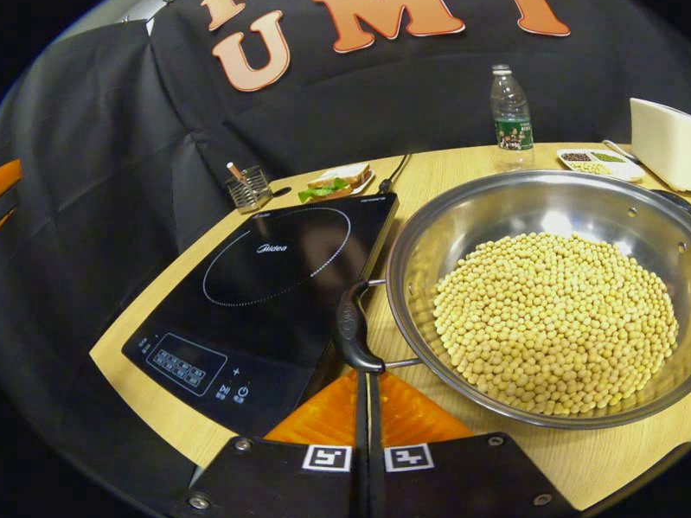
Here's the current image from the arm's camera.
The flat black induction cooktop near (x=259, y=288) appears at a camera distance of 265 millimetres.
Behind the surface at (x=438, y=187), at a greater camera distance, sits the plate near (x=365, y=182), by 86 millimetres.
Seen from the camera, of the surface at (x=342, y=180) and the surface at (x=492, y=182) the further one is the surface at (x=342, y=180).
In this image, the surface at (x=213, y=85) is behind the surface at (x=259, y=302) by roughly 484 millimetres.
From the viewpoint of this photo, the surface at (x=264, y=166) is 955 millimetres away.
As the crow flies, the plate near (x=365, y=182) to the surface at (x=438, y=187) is 156 millimetres.
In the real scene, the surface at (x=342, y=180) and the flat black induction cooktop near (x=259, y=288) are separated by 320 millimetres, point to point.
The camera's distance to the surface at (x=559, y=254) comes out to 208 millimetres.
